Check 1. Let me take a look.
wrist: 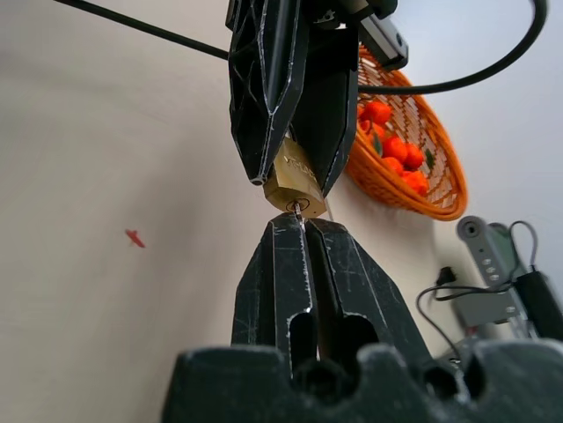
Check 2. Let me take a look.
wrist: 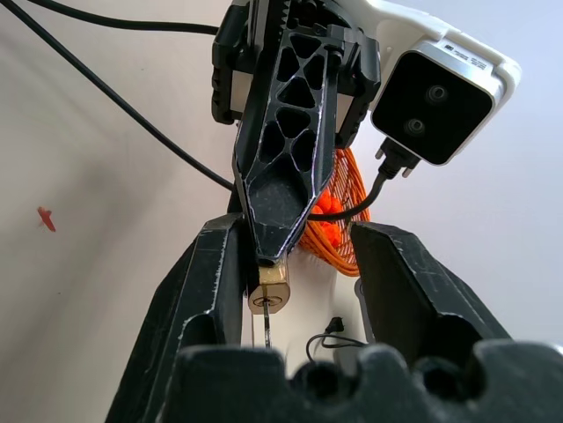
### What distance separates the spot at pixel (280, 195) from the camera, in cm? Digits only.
9.5

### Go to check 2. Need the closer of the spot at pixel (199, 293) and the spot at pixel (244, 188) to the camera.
spot at pixel (199, 293)

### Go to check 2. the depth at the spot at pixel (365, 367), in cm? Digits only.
5.7

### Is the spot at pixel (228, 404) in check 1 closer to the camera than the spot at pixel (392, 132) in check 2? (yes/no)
yes

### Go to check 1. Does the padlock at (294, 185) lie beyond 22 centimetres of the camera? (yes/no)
no

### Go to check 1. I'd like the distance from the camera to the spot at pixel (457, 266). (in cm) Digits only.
54.4

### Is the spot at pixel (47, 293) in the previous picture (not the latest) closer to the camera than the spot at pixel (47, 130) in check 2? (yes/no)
yes

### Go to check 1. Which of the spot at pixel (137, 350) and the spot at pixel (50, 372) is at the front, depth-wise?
spot at pixel (50, 372)

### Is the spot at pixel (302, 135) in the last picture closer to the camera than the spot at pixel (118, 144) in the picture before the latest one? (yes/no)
yes

